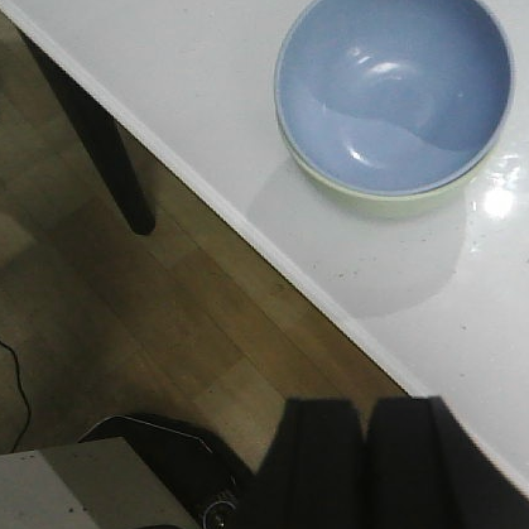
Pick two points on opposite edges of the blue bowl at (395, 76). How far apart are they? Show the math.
Physical span ≈ 13.2 cm
Opposite edges: (275, 92), (509, 92)
Span in pixels = 509 - 275 = 234 px
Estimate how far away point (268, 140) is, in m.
0.428
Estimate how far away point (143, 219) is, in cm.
116.2
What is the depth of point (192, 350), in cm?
111.9
